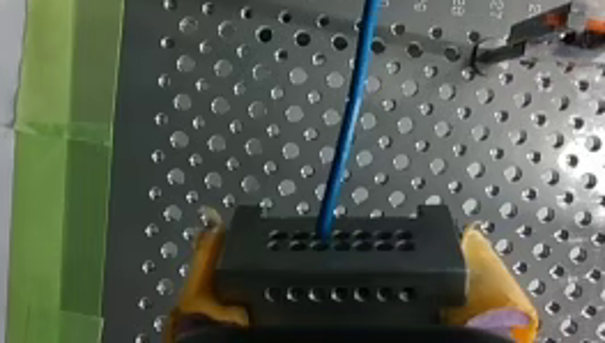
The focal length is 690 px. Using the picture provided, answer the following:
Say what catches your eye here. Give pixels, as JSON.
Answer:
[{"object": "black connector", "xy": [334, 281]}, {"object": "blue cable", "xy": [357, 95]}]

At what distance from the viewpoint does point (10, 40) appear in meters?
0.37

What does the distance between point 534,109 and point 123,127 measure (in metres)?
0.22

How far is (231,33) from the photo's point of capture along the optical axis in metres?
0.37

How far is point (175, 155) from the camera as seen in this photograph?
1.222 ft

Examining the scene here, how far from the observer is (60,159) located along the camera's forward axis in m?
0.37

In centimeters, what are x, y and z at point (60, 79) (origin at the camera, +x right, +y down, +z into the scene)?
(-12.7, -4.9, 37.0)

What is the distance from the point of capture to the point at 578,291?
378 millimetres

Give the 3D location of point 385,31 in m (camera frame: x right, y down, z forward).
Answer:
(0.044, -0.074, 0.363)

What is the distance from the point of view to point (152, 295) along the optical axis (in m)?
0.38

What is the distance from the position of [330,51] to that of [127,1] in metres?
0.11

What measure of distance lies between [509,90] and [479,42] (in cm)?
3.0

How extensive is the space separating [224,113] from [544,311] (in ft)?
0.67

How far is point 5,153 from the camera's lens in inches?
14.76

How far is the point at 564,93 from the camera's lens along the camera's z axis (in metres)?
0.36
